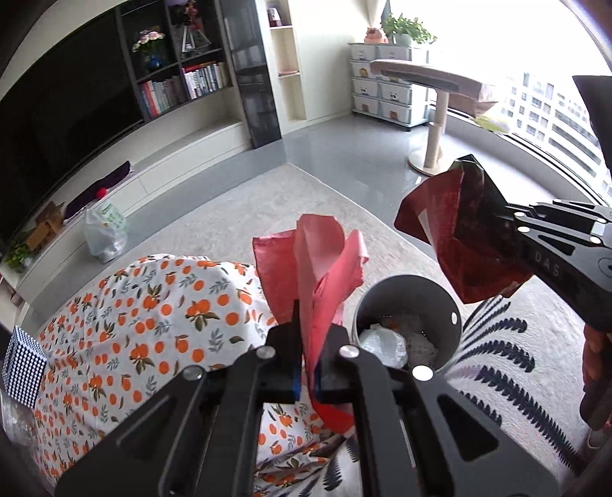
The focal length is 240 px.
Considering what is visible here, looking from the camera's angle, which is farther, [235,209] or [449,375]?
[235,209]

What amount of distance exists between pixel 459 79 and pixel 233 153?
159.3cm

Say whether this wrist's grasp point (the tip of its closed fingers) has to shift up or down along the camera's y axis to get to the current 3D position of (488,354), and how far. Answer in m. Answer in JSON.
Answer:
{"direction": "down", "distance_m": 0.109}

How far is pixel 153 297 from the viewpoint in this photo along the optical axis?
355 mm

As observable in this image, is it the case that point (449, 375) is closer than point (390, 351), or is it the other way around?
point (449, 375)

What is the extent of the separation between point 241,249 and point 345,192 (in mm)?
581

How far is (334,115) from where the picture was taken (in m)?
1.98

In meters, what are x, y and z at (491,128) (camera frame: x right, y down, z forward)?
(1.461, -0.952, 1.247)

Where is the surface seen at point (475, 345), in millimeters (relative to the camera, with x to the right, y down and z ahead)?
(278, 161, 292)

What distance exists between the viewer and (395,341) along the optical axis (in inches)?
17.39

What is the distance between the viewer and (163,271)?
1.293ft

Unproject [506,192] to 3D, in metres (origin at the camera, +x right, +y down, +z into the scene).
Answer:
(1.235, -0.349, 1.040)

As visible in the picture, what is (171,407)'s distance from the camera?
4.7 cm

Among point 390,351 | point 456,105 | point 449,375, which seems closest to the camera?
point 449,375

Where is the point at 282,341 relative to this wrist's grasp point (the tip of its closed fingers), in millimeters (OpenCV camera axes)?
(-9, 1, -47)

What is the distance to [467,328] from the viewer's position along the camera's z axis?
479mm

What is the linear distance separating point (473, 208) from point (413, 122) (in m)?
1.98

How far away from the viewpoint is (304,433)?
1.169ft

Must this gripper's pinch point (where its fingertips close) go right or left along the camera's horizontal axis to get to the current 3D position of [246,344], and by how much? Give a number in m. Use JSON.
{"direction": "left", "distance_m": 0.081}

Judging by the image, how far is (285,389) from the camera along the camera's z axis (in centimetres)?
6.2

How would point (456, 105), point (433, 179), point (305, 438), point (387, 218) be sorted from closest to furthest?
point (433, 179)
point (305, 438)
point (387, 218)
point (456, 105)

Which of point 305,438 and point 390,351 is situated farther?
point 390,351

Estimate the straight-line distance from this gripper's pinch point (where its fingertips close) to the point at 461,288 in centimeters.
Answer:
10.7

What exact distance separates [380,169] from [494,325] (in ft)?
3.86

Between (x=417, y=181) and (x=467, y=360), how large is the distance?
110.9cm

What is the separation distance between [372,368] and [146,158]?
81.28 inches

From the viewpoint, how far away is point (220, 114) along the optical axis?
1.68 m
